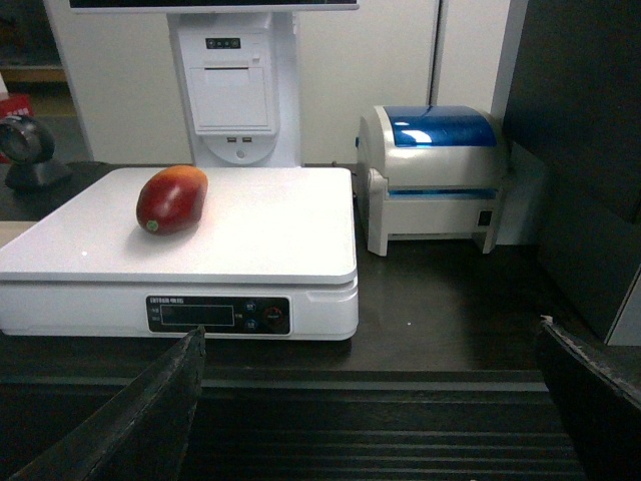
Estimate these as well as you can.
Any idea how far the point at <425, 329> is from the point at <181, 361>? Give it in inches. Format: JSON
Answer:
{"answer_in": 14.3}
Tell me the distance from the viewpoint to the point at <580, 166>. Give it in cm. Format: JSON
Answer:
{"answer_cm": 34.3}
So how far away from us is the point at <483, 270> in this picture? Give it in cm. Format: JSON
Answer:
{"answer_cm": 51.0}
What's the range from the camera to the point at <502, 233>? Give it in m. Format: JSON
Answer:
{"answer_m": 0.544}
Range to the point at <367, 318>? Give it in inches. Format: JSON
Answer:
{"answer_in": 17.1}
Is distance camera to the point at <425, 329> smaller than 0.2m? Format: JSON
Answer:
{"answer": false}
